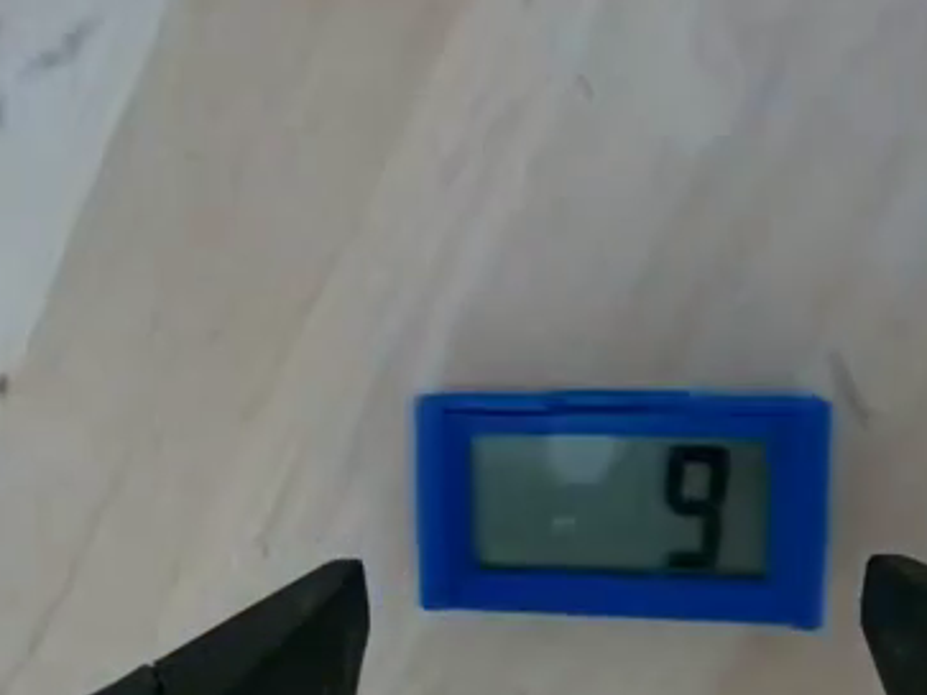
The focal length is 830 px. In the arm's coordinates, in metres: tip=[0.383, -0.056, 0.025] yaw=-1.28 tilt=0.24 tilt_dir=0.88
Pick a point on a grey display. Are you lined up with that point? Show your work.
Grey display: at (624, 507)
Where the gripper would land: (618, 524)
Gap right in the image ≈ 0.001 m
Gap up in the image ≈ 0.003 m
Image right, in the arm's axes = (cos(yaw), sin(yaw)) = (cos(-1.28), sin(-1.28)) = (0.287, -0.958)
Image up, in the arm's axes = (-sin(yaw), cos(yaw)) = (0.958, 0.287)
Move = gap right × image right + gap up × image up = 0.001 × (0.287, -0.958) + 0.003 × (0.958, 0.287) = (0.003, 0.000) m
New position = tip + move = (0.383, -0.056) + (0.003, 0.000) = (0.386, -0.056) m
Distance to move = √(0.003² + 0.000²) = 0.003 m
Lined up (within 0.02 m)? 0.003 < 0.02, so yes
